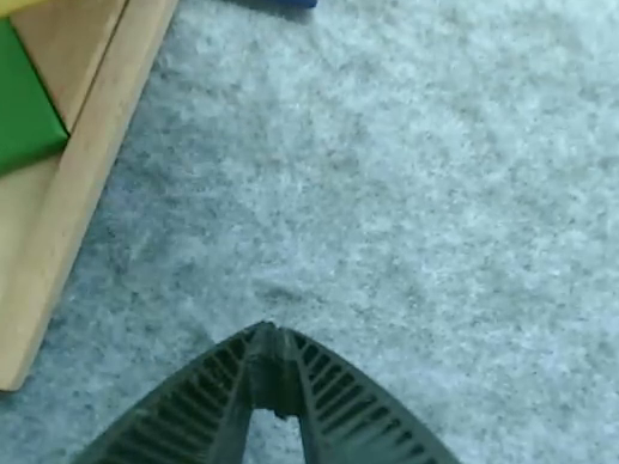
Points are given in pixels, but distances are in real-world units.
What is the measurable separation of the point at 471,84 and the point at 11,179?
0.13 meters

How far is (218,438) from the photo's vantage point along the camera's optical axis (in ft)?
0.29

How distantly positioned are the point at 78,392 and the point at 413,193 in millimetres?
102

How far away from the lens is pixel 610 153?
0.17 metres

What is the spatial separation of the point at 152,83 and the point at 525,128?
10.9 cm

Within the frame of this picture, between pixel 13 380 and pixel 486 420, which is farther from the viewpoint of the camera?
pixel 486 420

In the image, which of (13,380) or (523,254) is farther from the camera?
(523,254)

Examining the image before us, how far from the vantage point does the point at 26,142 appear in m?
0.13

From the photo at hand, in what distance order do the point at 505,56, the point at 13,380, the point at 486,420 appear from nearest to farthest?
the point at 13,380, the point at 486,420, the point at 505,56

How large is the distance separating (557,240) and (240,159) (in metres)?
0.09

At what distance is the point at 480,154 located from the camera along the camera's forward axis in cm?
15.9

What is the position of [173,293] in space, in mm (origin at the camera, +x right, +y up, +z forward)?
(-35, -16, 139)

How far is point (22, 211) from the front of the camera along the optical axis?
0.14m

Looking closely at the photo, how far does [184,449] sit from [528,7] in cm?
16.2

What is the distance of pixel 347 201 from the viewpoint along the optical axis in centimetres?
15.0

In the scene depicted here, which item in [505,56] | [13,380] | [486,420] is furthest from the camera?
[505,56]

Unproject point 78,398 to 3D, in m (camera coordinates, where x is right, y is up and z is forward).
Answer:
(-0.056, -0.040, 0.131)

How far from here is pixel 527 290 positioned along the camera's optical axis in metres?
0.15

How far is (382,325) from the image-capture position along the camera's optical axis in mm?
145

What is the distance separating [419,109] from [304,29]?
0.04m

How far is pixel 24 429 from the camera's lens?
0.13m

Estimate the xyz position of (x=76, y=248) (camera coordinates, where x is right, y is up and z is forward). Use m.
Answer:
(-0.058, -0.004, 0.135)
